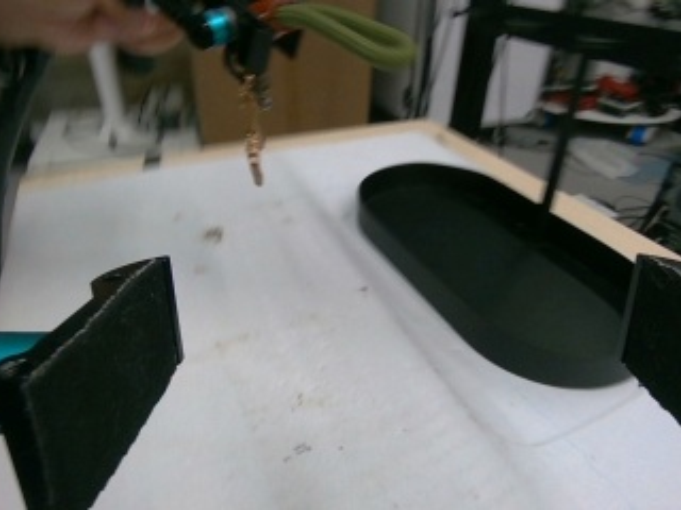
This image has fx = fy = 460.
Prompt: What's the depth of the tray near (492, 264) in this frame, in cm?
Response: 40.1 cm

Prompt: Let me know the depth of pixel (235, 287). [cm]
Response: 37.0 cm

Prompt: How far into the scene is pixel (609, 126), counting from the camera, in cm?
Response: 263.0 cm

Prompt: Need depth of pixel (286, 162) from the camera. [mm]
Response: 577 mm

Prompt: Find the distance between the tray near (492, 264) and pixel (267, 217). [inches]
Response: 8.6 in

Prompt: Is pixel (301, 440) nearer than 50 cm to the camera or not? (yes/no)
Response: yes

